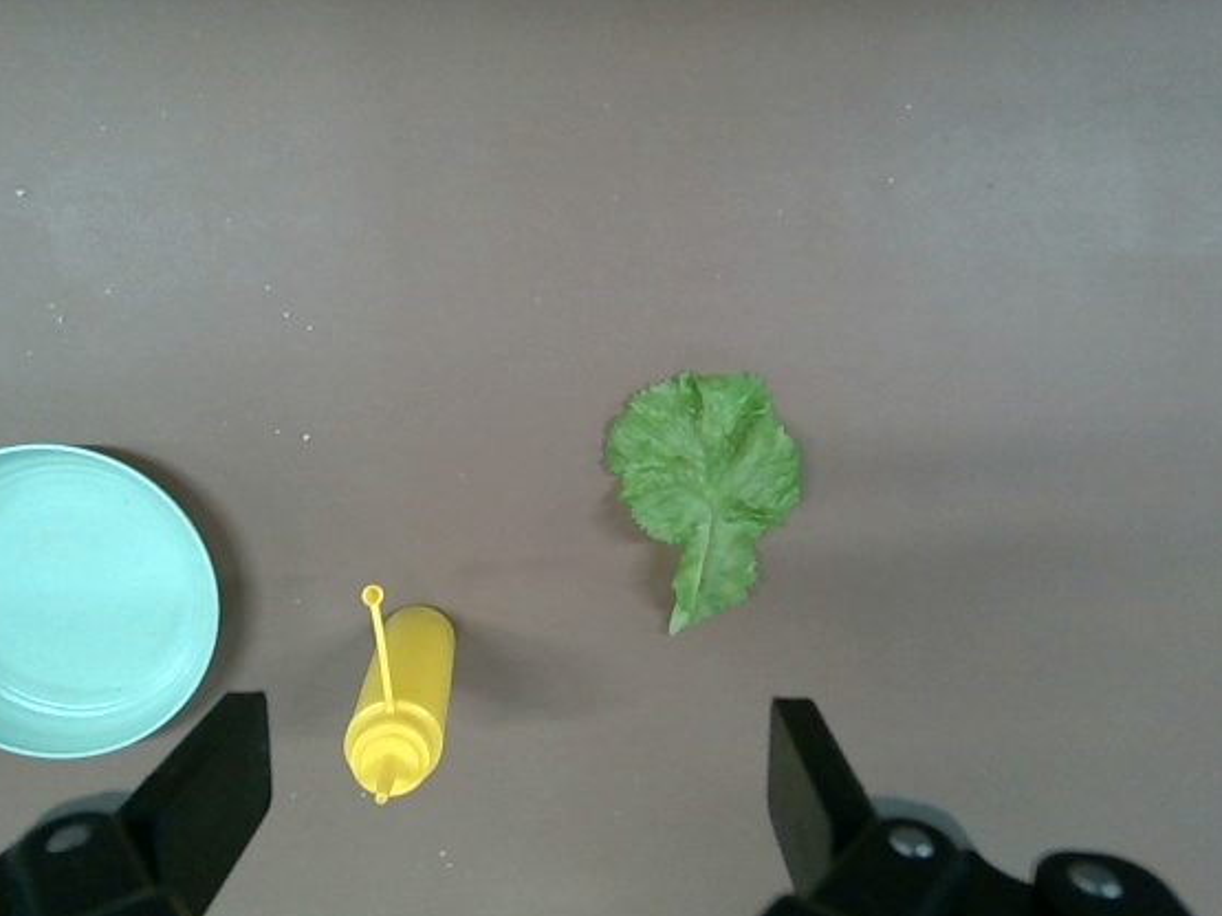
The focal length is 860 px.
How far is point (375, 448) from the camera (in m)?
0.538
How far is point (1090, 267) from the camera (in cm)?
54.4
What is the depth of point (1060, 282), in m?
0.545
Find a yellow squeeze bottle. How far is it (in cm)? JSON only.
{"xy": [395, 732], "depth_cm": 40.3}
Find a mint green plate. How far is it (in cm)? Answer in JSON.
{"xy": [47, 580], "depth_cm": 53.3}
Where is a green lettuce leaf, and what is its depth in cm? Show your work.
Pixel: (703, 456)
Endpoints: (673, 379), (751, 587)
Apparent size = √((751 - 673)² + (587 - 379)²) = 222 px
True size ≈ 14.4 cm
Distance = focal length × true size / apparent size = 860 × 14.4 / 222 = 55.8 cm
